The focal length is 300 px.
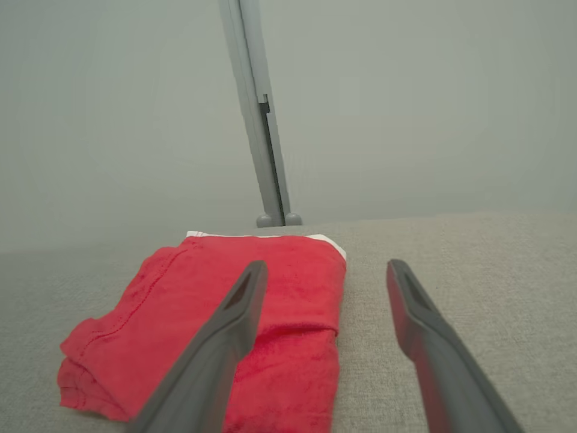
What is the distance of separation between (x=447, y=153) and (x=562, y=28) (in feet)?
0.911

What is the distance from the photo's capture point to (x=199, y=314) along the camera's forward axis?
186 mm

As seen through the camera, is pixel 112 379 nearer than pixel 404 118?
Yes

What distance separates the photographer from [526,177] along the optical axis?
0.596 m

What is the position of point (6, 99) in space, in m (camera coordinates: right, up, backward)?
(-0.591, 0.245, -0.681)

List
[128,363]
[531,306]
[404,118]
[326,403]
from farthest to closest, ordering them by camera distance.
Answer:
[404,118] > [531,306] > [128,363] > [326,403]

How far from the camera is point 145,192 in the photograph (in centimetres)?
74.3

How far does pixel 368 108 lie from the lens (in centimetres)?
59.4

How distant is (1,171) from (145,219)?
13.69 inches

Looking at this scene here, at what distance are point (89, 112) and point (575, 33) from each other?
945 millimetres

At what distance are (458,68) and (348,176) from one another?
28.9cm

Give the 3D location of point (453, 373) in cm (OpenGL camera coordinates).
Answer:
(3.5, -3.3, -5.7)

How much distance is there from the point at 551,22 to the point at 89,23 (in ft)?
2.722

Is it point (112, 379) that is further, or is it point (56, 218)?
point (56, 218)

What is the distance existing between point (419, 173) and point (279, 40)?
0.382 m

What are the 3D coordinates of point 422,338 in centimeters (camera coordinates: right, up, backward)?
(3.3, -3.0, -6.8)

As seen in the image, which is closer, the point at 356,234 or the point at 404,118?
the point at 356,234

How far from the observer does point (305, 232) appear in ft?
1.216

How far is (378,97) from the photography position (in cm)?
58.2

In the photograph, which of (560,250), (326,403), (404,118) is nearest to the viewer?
(326,403)

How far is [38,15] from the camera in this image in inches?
23.68

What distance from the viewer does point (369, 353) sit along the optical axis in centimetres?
18.1

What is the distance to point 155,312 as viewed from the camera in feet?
0.645
